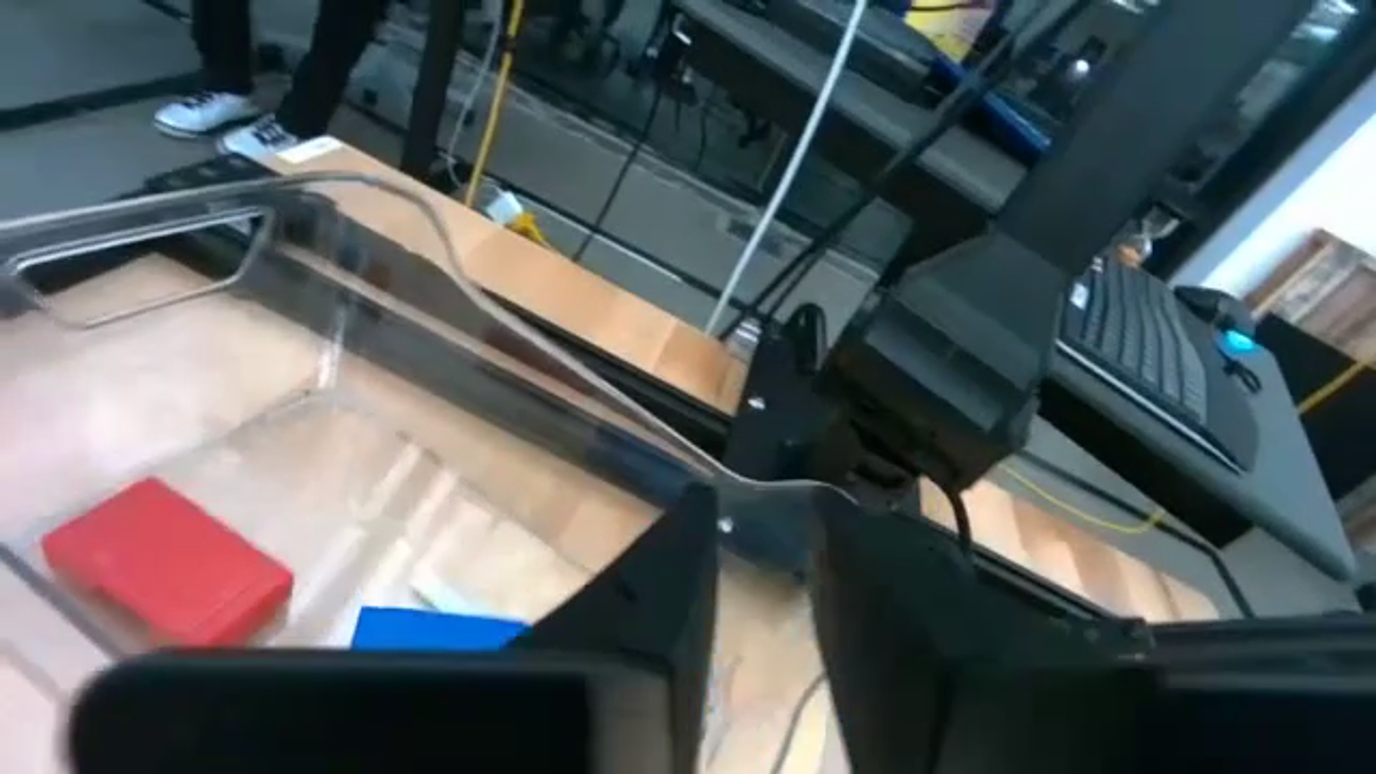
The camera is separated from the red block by 0.223 m.
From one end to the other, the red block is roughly 0.068 m.
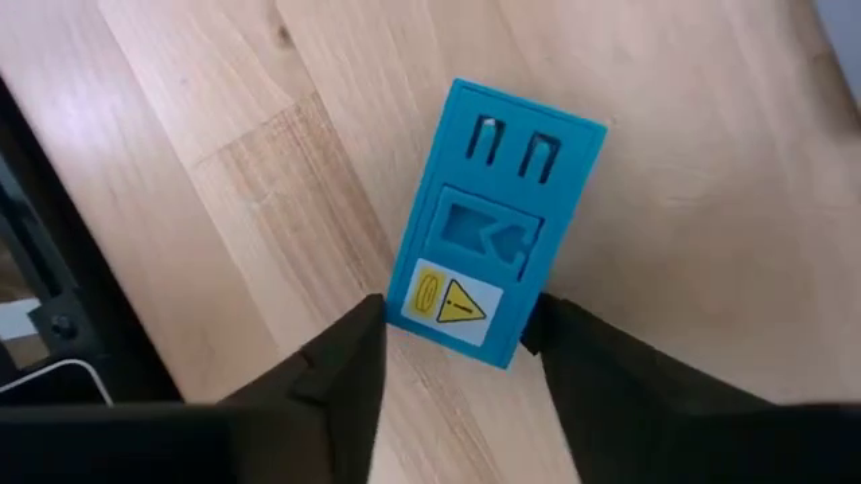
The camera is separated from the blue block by 0.090 m.
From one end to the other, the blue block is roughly 0.055 m.
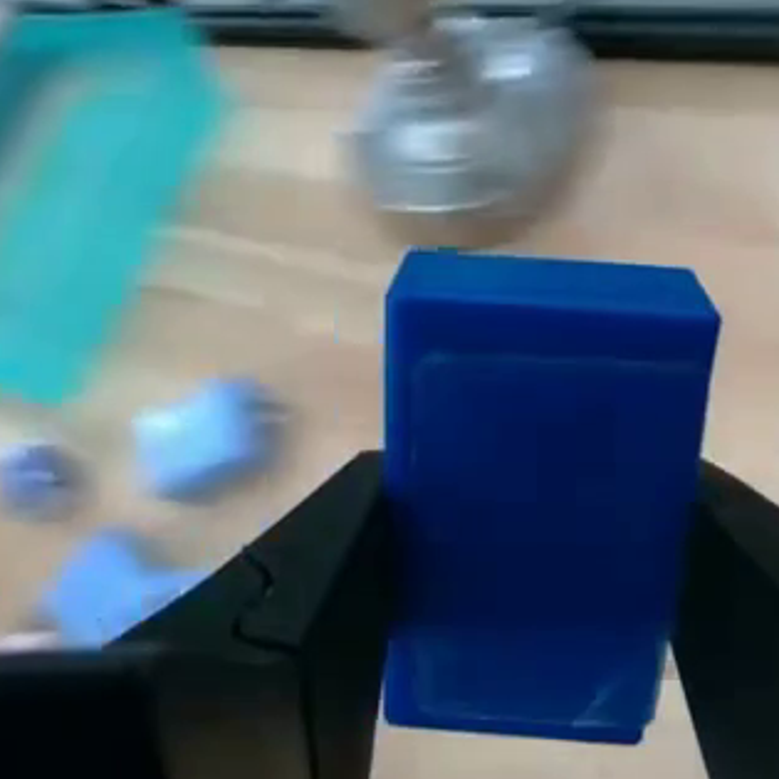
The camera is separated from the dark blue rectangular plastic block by 0.087 m.
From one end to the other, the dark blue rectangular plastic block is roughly 0.058 m.
